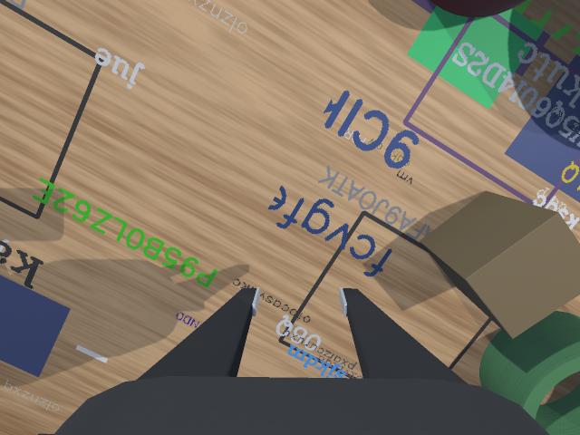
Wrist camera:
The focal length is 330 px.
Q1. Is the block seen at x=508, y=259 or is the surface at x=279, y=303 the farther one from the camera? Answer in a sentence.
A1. The more distant is the surface at x=279, y=303.

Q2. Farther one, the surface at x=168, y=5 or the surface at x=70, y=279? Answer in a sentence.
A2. The surface at x=70, y=279 sits farther back.

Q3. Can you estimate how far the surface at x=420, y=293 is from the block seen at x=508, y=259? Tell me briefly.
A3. Estimated: 84mm.

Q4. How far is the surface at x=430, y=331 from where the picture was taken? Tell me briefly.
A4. Roughly 255mm.

